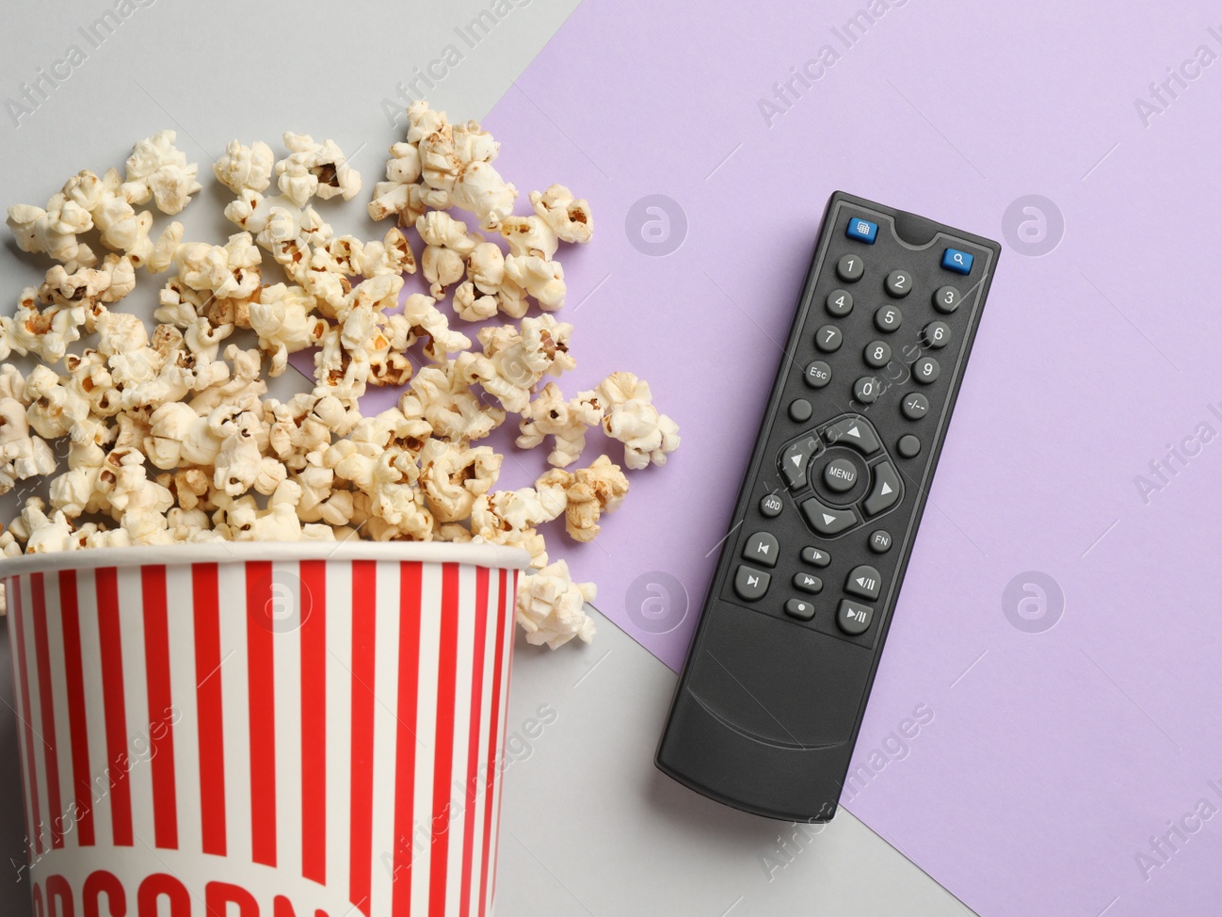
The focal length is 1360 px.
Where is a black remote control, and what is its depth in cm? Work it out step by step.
Location: (829, 512)
Edges: (739, 806), (915, 218)
Span in pixels = √((915 − 739)² + (806 − 218)²) = 614 px
Physical span ≈ 19.9 cm
Distance from the camera = focal length × physical span ÷ span in pixels = 1360 × 19.9 ÷ 614 = 44.1 cm
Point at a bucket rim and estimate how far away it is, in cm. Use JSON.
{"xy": [265, 555], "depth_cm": 32.7}
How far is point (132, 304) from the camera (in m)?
0.468
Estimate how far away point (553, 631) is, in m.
0.447
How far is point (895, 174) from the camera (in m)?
0.474
